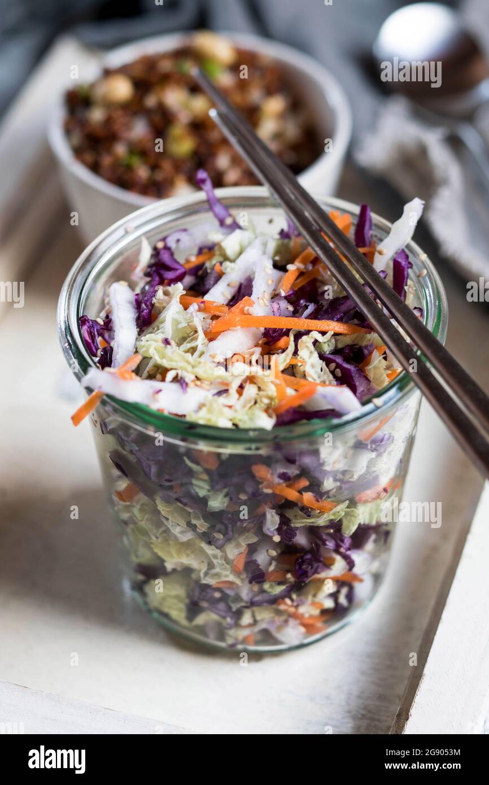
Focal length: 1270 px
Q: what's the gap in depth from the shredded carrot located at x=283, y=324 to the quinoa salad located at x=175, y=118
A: 16.2 cm
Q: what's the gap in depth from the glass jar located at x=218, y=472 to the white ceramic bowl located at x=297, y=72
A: 20.3 cm
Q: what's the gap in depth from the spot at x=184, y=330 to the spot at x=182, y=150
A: 14.7 cm
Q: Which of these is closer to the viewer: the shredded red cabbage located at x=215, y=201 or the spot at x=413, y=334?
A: the spot at x=413, y=334
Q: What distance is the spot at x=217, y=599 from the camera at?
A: 35.9 cm
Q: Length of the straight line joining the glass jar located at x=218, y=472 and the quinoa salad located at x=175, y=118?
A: 21.3 cm
